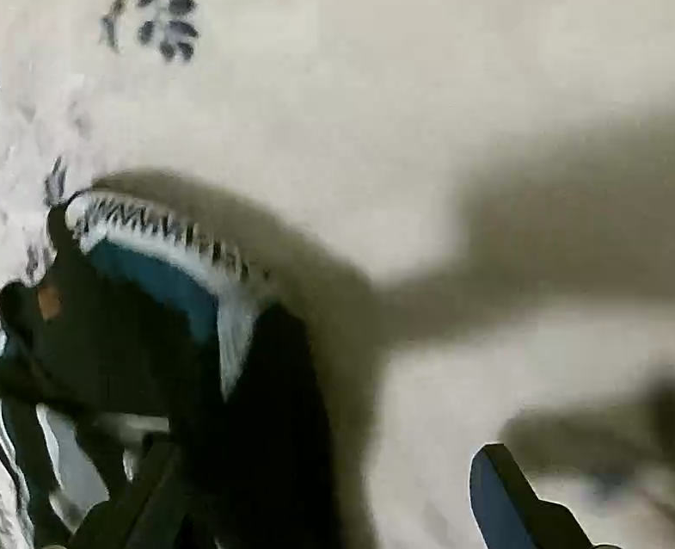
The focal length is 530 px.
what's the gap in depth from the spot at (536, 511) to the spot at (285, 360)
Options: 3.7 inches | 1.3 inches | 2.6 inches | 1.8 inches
2.6 inches
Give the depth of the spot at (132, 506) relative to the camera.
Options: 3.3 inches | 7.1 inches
3.3 inches
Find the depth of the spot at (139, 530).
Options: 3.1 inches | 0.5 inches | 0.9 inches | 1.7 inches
3.1 inches
